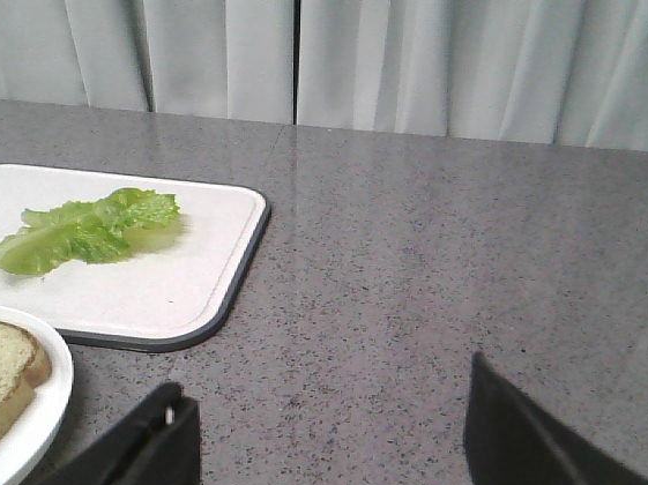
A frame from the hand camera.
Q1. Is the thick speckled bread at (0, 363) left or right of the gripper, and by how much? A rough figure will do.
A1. 8 inches left.

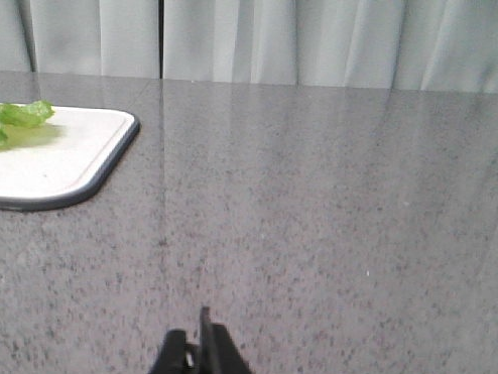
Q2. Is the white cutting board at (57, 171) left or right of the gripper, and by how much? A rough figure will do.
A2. 4 inches left.

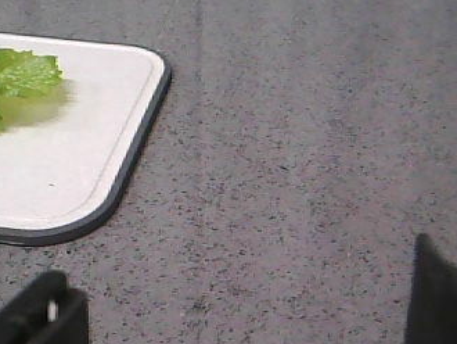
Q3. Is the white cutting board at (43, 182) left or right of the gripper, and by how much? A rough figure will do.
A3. 5 inches left.

